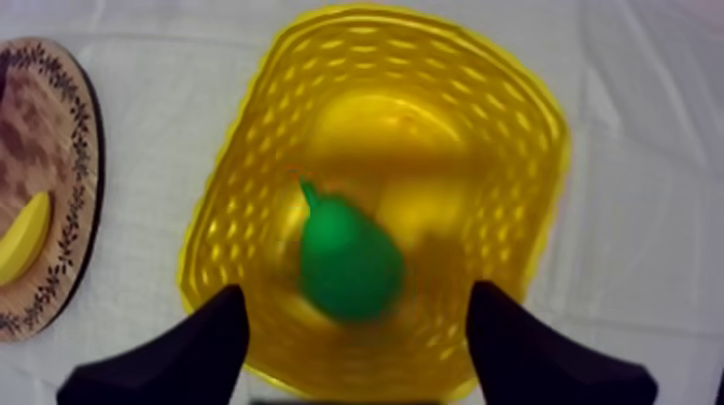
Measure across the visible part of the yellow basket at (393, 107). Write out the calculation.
Physical size ~ 17.6 cm
Opposite edges: (224, 146), (532, 275)
Size in the image = sqrt((532 - 224)**2 + (275 - 146)**2) = 334 px
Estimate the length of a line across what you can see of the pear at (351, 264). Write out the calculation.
Physical size ~ 8.0 cm
Opposite edges: (351, 205), (351, 321)
Size in the image = 321 - 205 = 116 px
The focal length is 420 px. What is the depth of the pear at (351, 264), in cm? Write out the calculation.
Depth = focal length * physical size / size in the image = 420 * 8.0 / 116 = 29.0 cm
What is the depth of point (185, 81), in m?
0.307
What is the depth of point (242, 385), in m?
0.289
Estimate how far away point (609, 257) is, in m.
0.316
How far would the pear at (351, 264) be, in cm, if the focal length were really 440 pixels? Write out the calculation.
Depth = focal length * physical size / size in the image = 440 * 8.0 / 116 = 30.3 cm
